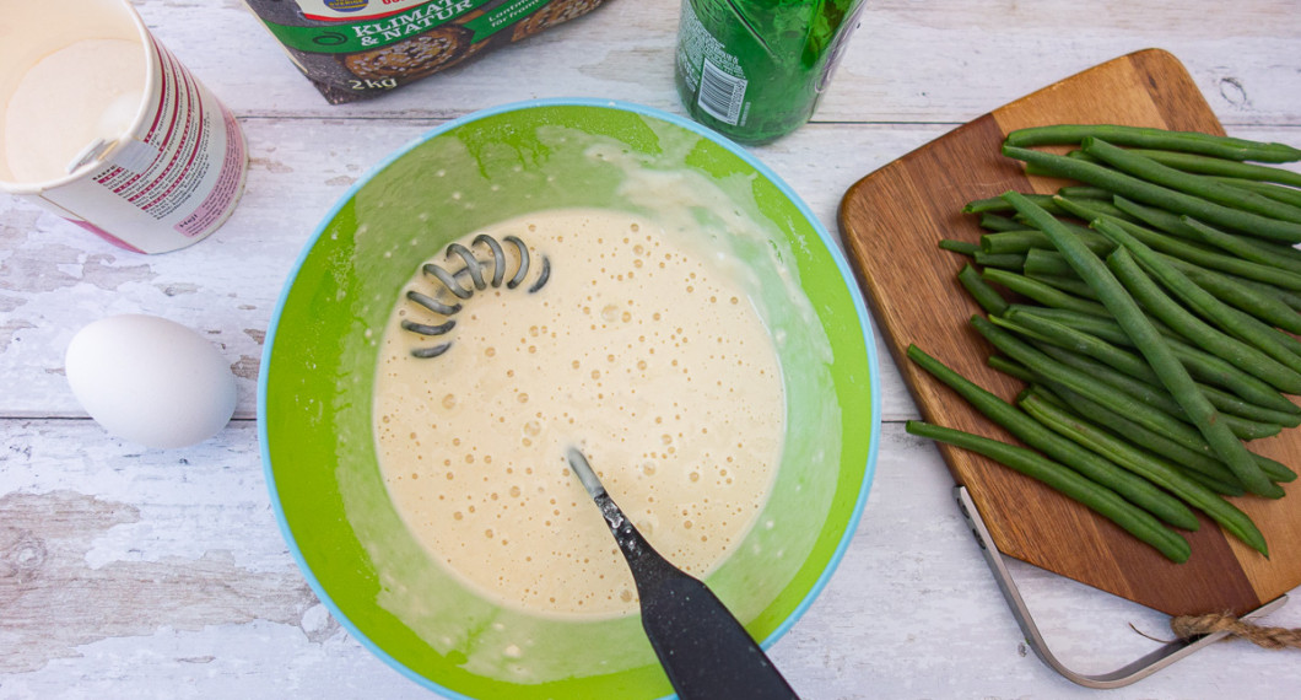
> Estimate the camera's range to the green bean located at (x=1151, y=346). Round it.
Around 28 cm.
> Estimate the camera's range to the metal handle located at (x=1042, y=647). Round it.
Around 31 cm.
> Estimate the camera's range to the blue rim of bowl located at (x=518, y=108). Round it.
Around 27 cm.
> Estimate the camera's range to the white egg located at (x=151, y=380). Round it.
Around 27 cm.
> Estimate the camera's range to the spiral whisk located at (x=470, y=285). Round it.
Around 30 cm.
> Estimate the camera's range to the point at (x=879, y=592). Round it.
Around 31 cm.
